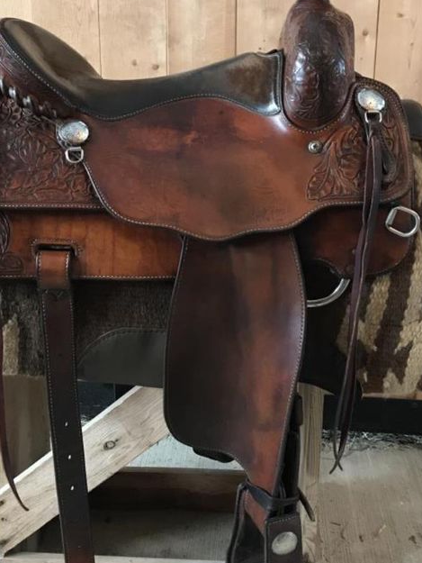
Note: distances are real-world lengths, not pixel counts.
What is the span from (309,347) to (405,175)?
0.29 meters

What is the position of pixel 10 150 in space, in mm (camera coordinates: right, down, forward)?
(-287, -187, 897)

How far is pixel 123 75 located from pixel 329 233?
94 centimetres

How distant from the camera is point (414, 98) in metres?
1.60

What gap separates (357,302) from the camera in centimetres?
86

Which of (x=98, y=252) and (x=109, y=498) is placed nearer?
(x=98, y=252)

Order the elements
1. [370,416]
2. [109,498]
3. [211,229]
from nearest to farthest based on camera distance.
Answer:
[211,229], [109,498], [370,416]

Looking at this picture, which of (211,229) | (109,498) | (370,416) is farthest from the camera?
(370,416)

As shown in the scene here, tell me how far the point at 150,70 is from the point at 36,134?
2.58ft

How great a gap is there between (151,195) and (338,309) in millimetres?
343

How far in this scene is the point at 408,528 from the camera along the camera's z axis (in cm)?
156

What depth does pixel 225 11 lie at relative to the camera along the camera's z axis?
5.07 ft

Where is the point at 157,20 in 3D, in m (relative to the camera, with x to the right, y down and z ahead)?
(-0.13, -0.65, 1.57)

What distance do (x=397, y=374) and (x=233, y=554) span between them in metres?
0.37

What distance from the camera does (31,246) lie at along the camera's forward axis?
2.97 ft

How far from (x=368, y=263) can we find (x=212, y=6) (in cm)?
94

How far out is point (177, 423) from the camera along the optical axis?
37.2 inches

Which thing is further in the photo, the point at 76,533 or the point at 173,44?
the point at 173,44

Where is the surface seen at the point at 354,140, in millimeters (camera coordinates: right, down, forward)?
(195, -192, 869)

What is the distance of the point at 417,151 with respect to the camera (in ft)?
3.37

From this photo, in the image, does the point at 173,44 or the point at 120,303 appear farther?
the point at 173,44

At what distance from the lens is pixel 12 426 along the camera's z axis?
1.33 meters

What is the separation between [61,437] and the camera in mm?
947
